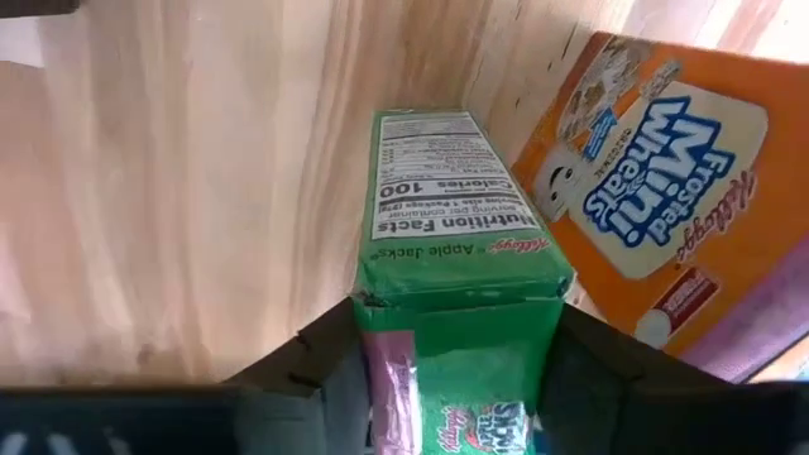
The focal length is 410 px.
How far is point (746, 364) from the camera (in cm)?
8.6
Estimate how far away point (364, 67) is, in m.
0.168
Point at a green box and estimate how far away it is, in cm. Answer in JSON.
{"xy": [458, 264], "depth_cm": 7.6}
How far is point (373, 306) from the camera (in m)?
0.073
